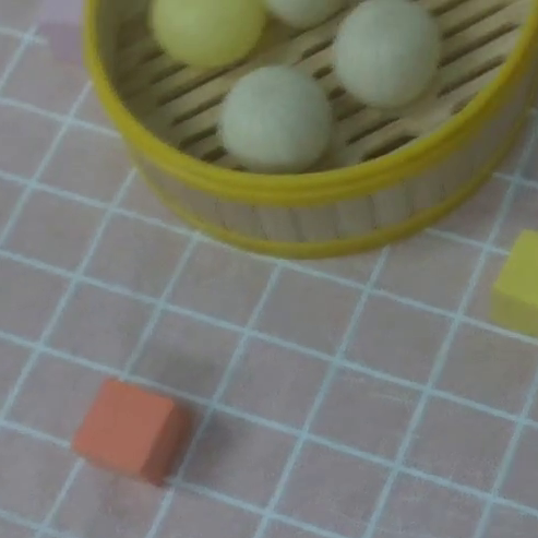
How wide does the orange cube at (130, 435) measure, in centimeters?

My estimate is 4.5 cm.

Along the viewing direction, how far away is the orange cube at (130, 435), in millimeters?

Around 449 mm.

